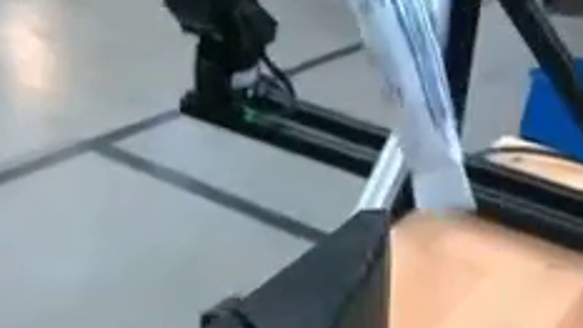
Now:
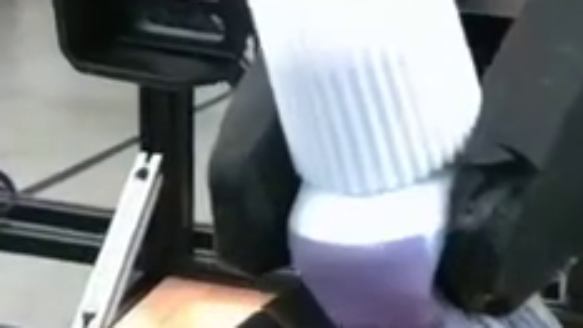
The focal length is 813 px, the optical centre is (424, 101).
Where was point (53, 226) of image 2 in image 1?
[328, 134]
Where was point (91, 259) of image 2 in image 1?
[364, 171]
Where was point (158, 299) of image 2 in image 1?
[415, 224]
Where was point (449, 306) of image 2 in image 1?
moved
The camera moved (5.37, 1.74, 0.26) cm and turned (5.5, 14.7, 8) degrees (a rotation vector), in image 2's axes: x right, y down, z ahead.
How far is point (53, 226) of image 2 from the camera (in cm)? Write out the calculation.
Match in image 1: (328, 134)
Lens distortion: small
With the camera's turn undone = (328, 134) rotated by (-5.5, -14.7, -8) degrees = (115, 247)
Disparity in x = 115 - 53 = 62 px
Pixels from centre = 115 - 424 = -309 px
Depth = (focal length × move right - pixels from centre × move ahead) / disparity = (813 × 5.37 - (-309) × 0.26) / 62 = (4365.81 - (-80.34)) / 62 = 4446.15 / 62 = 71.7 cm
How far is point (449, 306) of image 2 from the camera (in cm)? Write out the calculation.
Match in image 1: it moved, so can't triangulate
Estimated depth ≈ 6.7 cm
